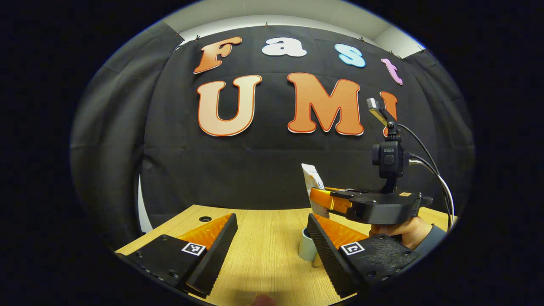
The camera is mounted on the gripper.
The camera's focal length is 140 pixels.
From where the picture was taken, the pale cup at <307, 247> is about ten inches away.
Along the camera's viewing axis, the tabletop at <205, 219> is nineteen inches out.
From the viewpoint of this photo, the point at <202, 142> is twenty-two inches away.
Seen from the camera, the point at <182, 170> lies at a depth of twenty-three inches.
